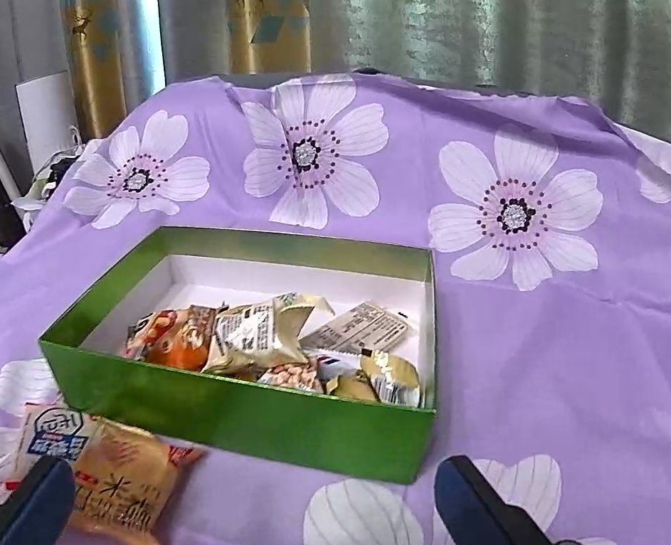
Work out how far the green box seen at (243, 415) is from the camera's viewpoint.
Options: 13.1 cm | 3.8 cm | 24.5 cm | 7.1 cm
24.5 cm
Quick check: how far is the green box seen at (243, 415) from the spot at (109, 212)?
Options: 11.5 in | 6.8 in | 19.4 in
19.4 in
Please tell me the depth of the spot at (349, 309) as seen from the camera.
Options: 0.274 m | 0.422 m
0.422 m
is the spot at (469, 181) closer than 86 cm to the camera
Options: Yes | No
Yes
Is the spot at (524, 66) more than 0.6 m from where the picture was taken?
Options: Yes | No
Yes
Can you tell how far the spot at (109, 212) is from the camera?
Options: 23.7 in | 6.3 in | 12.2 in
23.7 in
